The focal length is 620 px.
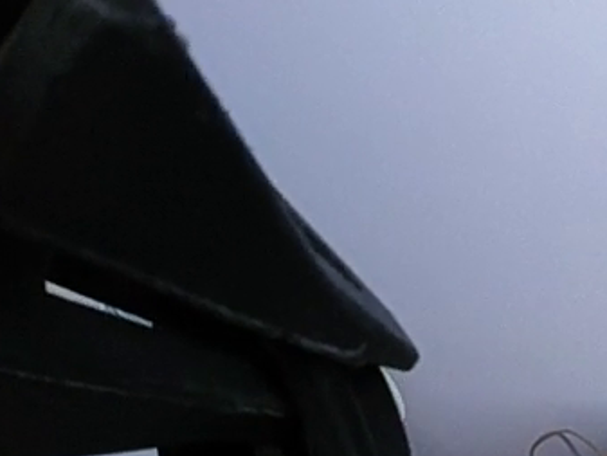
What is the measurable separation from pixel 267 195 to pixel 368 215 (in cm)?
57.2

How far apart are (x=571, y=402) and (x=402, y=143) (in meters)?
0.340

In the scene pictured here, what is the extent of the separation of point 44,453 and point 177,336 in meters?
0.025

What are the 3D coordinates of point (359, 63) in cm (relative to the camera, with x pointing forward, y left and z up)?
(59.8, -5.4, 16.2)

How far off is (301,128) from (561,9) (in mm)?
286

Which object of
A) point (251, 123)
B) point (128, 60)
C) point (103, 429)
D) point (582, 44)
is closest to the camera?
point (128, 60)

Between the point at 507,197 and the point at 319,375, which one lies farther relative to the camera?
the point at 507,197

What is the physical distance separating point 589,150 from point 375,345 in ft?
1.861

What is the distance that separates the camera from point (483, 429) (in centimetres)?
65.0

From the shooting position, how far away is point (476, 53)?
0.574m

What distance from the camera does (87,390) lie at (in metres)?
0.060

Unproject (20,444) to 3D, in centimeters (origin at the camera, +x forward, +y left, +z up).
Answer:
(5.9, 3.0, -2.2)

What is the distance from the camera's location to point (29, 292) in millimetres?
67

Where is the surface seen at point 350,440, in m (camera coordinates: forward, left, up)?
(0.082, -0.006, -0.029)

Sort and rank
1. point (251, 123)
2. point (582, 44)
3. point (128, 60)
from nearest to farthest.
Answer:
point (128, 60) < point (582, 44) < point (251, 123)

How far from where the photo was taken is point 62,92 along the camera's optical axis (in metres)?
0.041

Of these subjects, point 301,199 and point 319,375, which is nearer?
point 319,375

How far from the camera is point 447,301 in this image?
2.063ft

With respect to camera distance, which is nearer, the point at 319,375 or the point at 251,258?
the point at 251,258

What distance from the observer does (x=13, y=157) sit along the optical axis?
0.135 ft

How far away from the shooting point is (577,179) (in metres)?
0.579

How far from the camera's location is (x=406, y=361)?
0.091 metres

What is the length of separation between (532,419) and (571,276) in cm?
16.8
